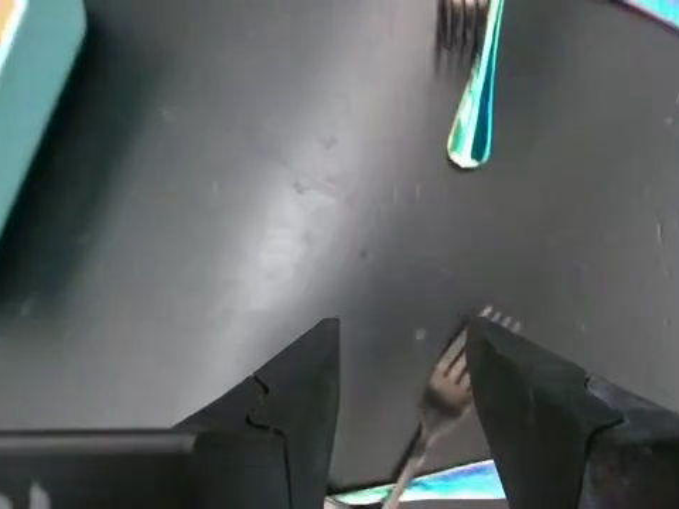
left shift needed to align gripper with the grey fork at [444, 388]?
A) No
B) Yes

A

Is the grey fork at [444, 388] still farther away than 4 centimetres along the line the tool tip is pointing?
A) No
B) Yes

B

